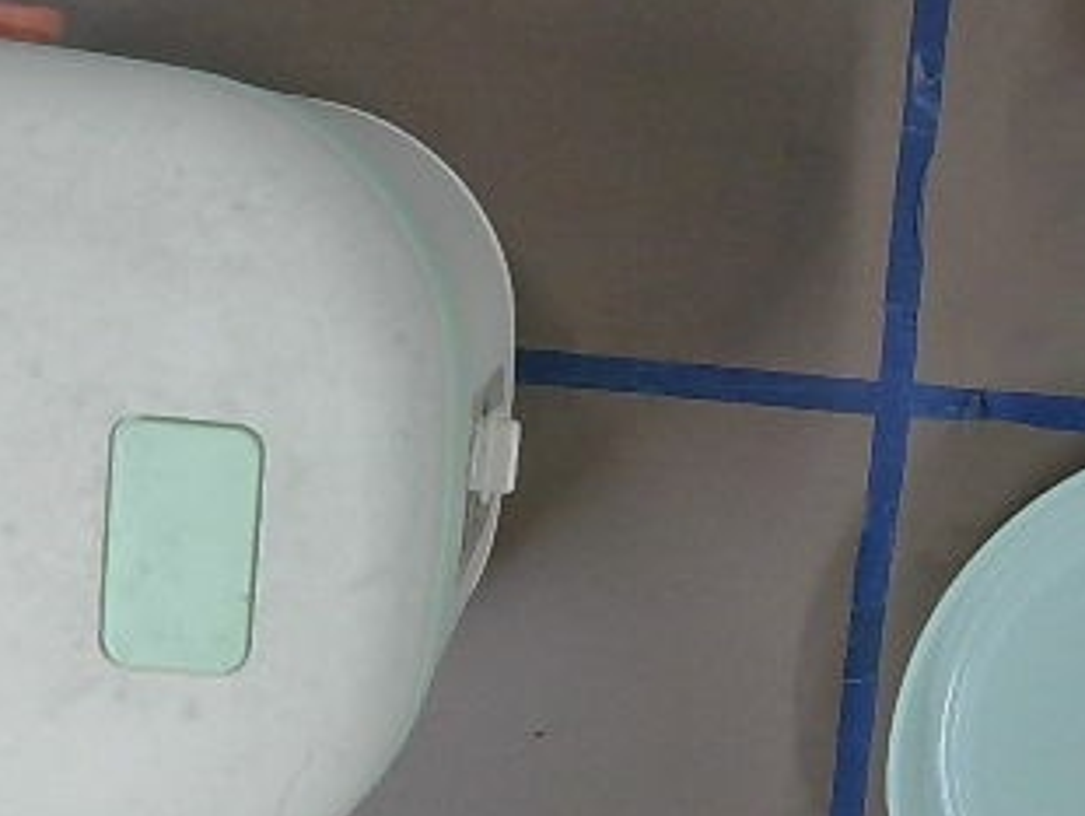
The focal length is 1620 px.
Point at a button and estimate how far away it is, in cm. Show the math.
Position in the image: (183, 474)
Edges: (175, 669), (188, 421)
Size in pixels = √((188 - 175)² + (669 - 421)²) = 248 px
Actual size ≈ 4.4 cm
Distance from the camera = focal length × actual size / size in pixels = 1620 × 4.4 / 248 = 28.7 cm
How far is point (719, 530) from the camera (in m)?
0.471
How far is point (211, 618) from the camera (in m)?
0.282
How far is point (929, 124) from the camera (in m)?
0.456
